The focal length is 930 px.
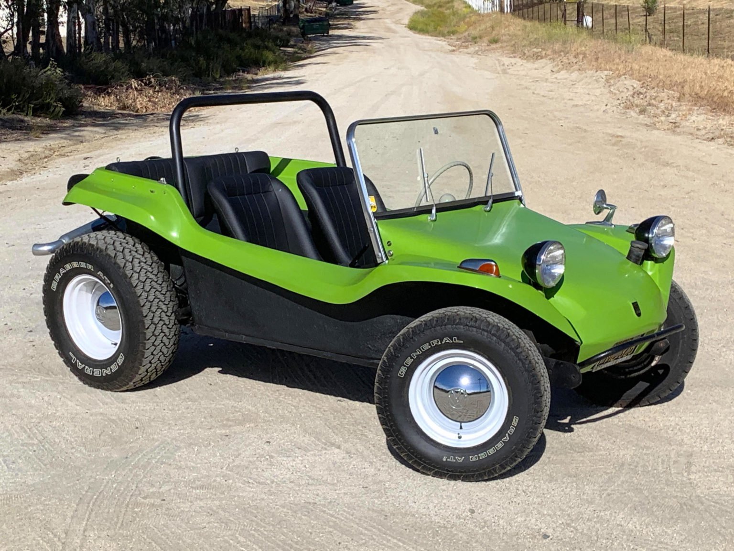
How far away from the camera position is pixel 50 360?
544cm

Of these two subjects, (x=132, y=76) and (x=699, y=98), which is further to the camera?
(x=132, y=76)

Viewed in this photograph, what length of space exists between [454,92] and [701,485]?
59.7ft

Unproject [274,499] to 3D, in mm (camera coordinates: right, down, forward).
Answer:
(-378, 914, 3805)

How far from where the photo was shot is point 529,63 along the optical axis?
88.9ft

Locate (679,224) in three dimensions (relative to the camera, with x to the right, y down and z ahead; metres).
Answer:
(3.07, -0.50, 9.13)

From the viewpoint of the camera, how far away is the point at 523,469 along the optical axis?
13.3 ft

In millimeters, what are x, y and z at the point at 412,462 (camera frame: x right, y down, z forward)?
(195, 797, 3973)

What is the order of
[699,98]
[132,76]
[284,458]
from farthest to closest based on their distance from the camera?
[132,76] → [699,98] → [284,458]

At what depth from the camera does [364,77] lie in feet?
85.2

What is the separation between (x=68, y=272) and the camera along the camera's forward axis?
5.01 meters

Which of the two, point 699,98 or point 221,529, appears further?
point 699,98

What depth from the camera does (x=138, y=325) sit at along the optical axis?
15.5 ft

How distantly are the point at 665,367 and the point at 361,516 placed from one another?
186 cm

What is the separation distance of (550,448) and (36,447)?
7.76 feet

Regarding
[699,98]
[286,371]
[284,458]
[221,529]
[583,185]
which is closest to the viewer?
[221,529]

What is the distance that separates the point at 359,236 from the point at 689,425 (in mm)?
1949

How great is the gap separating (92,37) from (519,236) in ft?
78.0

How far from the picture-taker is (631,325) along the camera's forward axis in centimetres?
408

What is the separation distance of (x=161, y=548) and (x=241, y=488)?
0.54 m

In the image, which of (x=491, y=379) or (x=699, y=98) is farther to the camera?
(x=699, y=98)

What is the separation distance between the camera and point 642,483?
3910mm

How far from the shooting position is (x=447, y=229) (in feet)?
14.7
